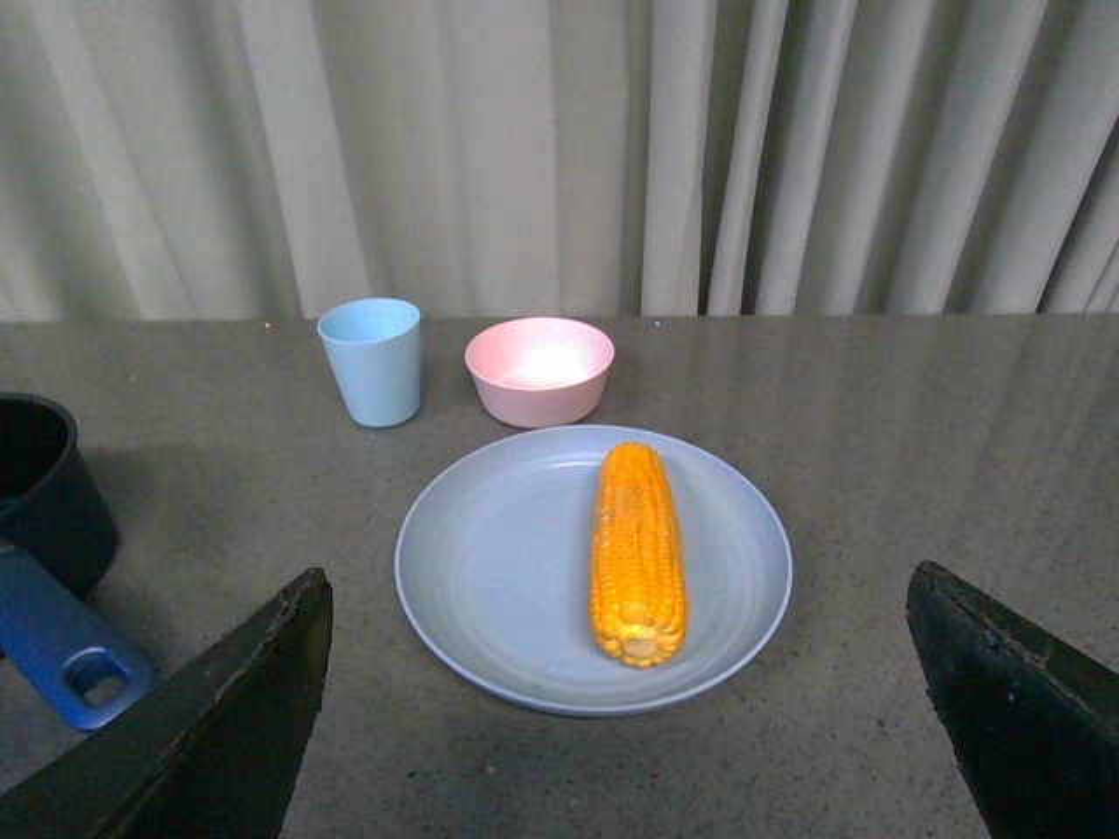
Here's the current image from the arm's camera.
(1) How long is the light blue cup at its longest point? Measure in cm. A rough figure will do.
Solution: Approximately 10cm.
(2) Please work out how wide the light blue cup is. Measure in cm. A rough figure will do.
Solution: It's about 7cm across.
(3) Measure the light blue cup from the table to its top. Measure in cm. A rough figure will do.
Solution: I'd say 8cm.
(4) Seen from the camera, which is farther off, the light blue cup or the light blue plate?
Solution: the light blue cup
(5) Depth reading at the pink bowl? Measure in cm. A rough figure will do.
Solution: Estimated at 60cm.
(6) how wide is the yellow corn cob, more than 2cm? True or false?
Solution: true
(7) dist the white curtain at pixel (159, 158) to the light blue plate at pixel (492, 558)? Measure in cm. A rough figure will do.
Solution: ~49cm
